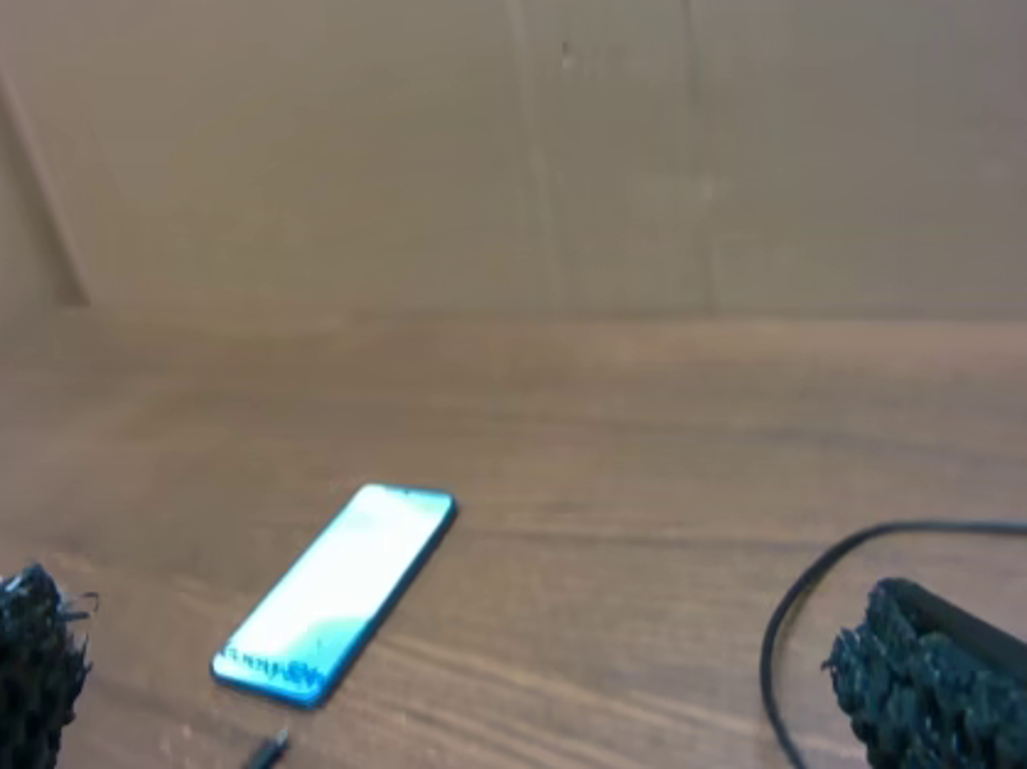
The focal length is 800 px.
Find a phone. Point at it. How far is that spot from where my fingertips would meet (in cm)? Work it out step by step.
Where the fingertips would meet: at (474, 615), depth ≈ 9.5 cm
Phone: at (283, 657), depth ≈ 41.5 cm
Forward = object depth − fingertip depth = 41.5 − 9.5 = 32.0 cm
Right of the fingertips ≈ -10.1 cm
Down from the fingertips ≈ 14.0 cm
Distance = √(forward² + right² + down²) = √(32.0² + (-10.1)² + 14.0²) = 36.4 cm
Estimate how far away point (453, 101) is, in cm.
68.9
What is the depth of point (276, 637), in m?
0.430
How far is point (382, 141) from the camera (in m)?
0.740
